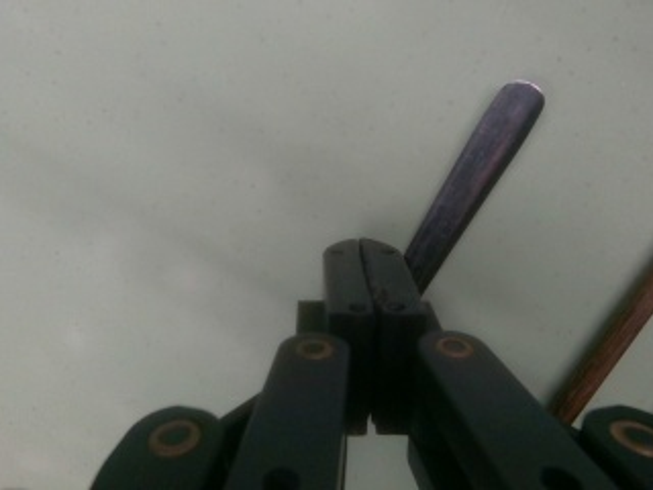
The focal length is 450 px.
The actual distance between the spot at pixel (370, 150) and the dark handle seen at (472, 172) is close to 2.3 centimetres.
From the lens, the dark handle seen at (472, 172) is about 9.8 centimetres away.
Between the spot at pixel (586, 360) and the spot at pixel (607, 41), the distance is 6.7 centimetres.
From the viewpoint of this photo, the spot at pixel (374, 395) is 7.8 centimetres away.
